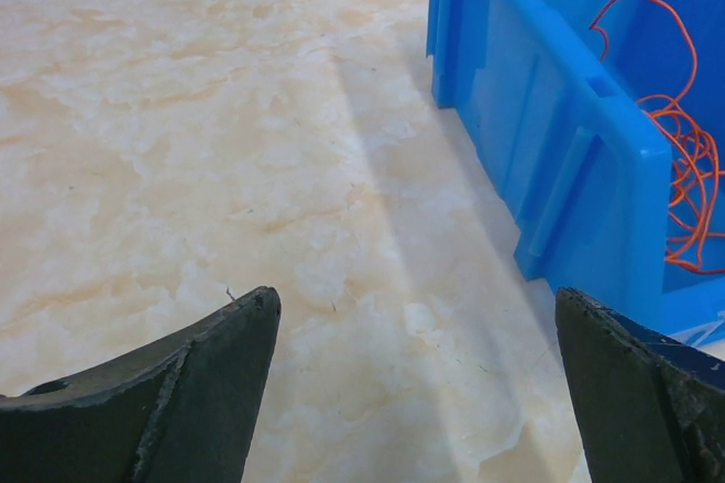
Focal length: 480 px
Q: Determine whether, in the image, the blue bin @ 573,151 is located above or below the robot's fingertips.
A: above
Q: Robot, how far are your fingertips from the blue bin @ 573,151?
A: 7.4 centimetres
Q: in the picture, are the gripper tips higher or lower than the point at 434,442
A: higher
